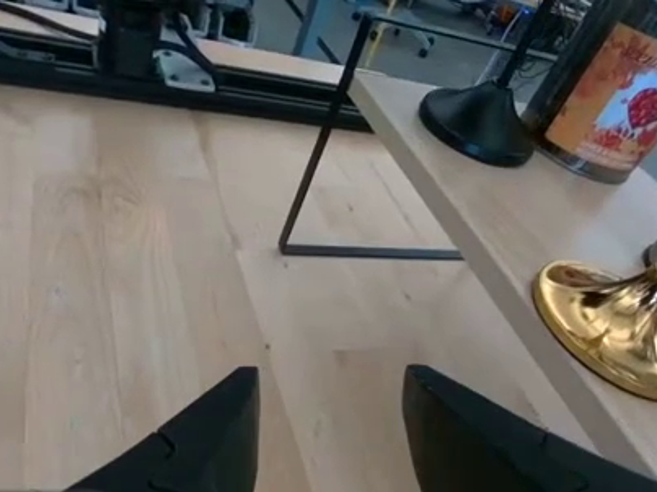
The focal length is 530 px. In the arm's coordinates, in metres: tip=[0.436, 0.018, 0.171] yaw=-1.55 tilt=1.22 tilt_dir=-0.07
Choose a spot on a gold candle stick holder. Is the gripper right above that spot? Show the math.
Gold candle stick holder: pixel (605, 311)
Where the gripper would land: below the picture
Gap right in the picture: about 0.115 m
Gap up in the picture: about 0.070 m
Picture right, in the arm's axes = (cos(yaw), sin(yaw)) = (cos(-1.55), sin(-1.55)) = (0.021, -1.000)
Picture up, in the arm's axes = (-sin(yaw), cos(yaw)) = (1.000, 0.021)
Move = gap right * picture right + gap up * picture up = 0.115 * (0.021, -1.000) + 0.070 * (1.000, 0.021) = (0.072, -0.114) m
New position = tip + move = (0.436, 0.018) + (0.072, -0.114) = (0.508, -0.096) m
Distance to move = sqrt(0.072^2 + (-0.114)^2) = 0.135 m
Lined up (within 0.02 m)? 0.135 >= 0.02, so no
